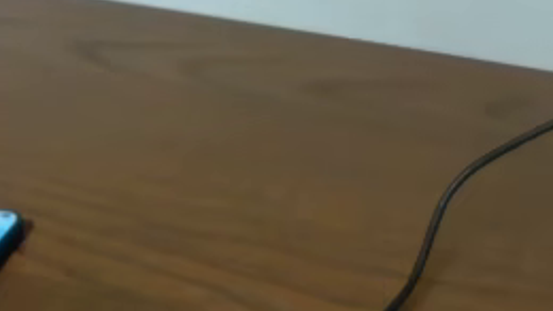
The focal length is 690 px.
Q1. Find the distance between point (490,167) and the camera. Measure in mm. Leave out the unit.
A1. 447

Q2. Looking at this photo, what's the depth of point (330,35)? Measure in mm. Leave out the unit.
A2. 630

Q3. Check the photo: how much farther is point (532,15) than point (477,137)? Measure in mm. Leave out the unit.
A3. 79

